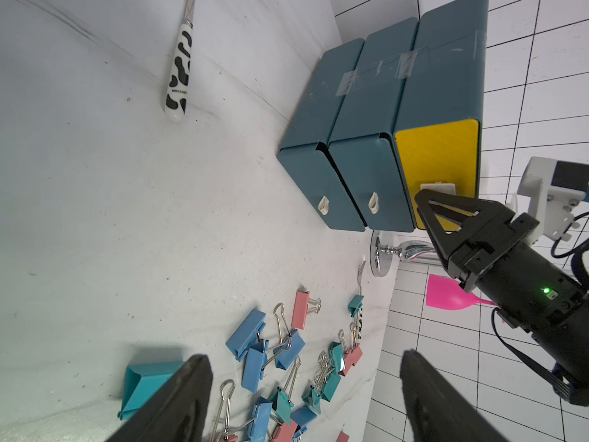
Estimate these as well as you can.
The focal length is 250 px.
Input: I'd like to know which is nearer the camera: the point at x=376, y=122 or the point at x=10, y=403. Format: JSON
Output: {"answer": "point at x=10, y=403"}
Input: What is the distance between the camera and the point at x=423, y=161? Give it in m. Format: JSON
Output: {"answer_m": 0.260}
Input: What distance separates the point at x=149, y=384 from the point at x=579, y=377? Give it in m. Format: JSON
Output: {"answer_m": 0.316}
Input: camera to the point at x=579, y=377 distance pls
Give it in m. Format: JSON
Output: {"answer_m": 0.170}
